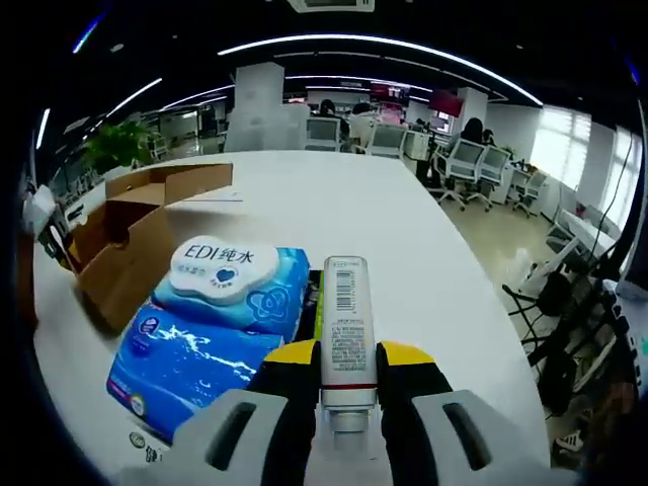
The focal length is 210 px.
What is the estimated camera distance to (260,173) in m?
0.588

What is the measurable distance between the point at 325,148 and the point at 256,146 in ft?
5.891

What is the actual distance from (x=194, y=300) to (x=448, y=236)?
15.22 inches

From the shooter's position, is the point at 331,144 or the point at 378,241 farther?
the point at 331,144

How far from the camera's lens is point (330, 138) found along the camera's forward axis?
8.141 ft

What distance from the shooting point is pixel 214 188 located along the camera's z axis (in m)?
0.296

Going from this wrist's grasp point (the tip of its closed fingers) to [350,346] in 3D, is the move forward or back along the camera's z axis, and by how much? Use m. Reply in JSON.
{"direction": "back", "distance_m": 0.029}

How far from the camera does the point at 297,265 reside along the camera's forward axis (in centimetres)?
18.7

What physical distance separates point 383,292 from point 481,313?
0.132m

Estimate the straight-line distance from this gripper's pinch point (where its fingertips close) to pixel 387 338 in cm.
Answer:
7.9

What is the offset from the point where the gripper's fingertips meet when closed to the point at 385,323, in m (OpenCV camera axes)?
(0.037, 0.022, 0.077)

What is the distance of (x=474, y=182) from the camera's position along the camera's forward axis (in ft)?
7.788

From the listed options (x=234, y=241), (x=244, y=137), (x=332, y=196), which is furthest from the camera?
(x=244, y=137)

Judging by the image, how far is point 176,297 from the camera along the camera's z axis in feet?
0.436

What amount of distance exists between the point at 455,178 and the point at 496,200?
1.464 meters

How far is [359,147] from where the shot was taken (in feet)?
7.793

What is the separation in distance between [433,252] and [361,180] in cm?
33.1

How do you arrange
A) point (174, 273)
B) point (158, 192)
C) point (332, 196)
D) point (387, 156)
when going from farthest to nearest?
1. point (387, 156)
2. point (332, 196)
3. point (158, 192)
4. point (174, 273)

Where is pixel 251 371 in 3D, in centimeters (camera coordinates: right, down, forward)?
(-5.0, 7.2, 10.1)

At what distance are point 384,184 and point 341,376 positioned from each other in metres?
0.536

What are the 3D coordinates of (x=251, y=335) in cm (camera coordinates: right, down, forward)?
(-5.7, 5.7, 12.3)

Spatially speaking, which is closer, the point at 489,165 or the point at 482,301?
the point at 482,301

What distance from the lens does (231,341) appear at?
0.374ft

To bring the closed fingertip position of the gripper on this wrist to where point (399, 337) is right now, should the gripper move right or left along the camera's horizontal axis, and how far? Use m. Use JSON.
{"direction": "right", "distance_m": 0.049}

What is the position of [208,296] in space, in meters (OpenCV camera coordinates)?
(-0.095, 0.035, 0.132)

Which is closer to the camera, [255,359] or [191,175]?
[255,359]

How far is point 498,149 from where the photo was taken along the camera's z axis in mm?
2183
